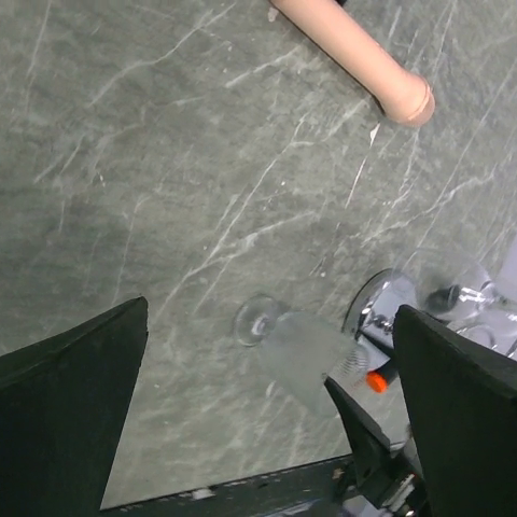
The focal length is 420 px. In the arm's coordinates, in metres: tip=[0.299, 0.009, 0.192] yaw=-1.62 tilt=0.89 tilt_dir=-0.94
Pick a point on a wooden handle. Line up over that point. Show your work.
Wooden handle: pixel (403, 94)
Spot straight below the gripper: (84, 212)
Gap right in the image ~ 0.290 m
Gap up in the image ~ 0.075 m
Image right, in the arm's axes = (cos(yaw), sin(yaw)) = (cos(-1.62), sin(-1.62)) = (-0.049, -0.999)
Image up, in the arm's axes = (-sin(yaw), cos(yaw)) = (0.999, -0.049)
Move = gap right * image right + gap up * image up = 0.290 * (-0.049, -0.999) + 0.075 * (0.999, -0.049) = (0.061, -0.293) m
New position = tip + move = (0.299, 0.009) + (0.061, -0.293) = (0.360, -0.284) m
Distance to move = sqrt(0.061**2 + (-0.293)**2) = 0.299 m
Lined up before moving (within 0.02 m)? 0.299 >= 0.02, so no
